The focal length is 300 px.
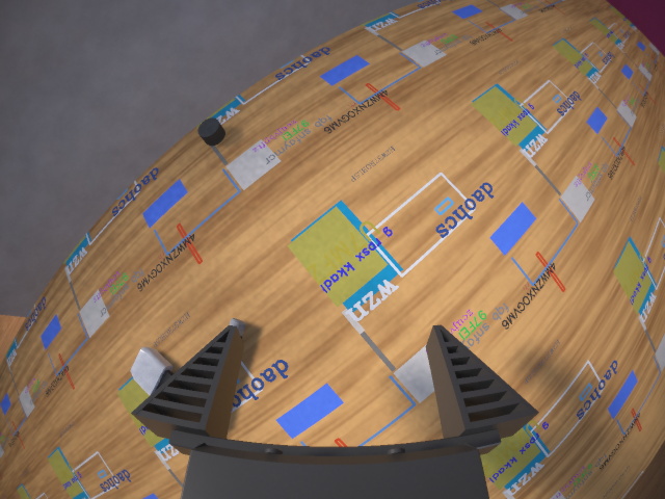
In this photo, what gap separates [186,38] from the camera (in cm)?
39.5

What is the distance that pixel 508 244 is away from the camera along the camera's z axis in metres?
0.176

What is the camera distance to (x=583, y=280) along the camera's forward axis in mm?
165

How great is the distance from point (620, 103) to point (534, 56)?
12.6 centimetres

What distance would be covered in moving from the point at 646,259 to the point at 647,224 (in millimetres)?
36

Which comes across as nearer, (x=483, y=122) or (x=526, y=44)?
(x=483, y=122)

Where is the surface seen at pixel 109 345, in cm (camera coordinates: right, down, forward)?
(-17.3, 7.5, 17.9)

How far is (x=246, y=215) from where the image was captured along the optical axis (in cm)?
19.3

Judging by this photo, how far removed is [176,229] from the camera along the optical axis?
0.195m

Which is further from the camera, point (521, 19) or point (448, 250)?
point (521, 19)

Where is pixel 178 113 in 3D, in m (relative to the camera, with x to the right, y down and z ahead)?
(-0.322, -0.283, 0.523)

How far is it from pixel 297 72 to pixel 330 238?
148 millimetres

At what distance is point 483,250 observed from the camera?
176 mm

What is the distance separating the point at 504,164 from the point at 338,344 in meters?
0.171

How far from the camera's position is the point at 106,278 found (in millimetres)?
191

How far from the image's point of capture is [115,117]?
0.417m

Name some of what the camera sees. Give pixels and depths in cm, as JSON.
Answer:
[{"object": "plug", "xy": [151, 369], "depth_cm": 16.2}, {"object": "cap", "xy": [211, 131], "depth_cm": 19.6}]

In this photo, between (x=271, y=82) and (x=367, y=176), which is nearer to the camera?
(x=367, y=176)
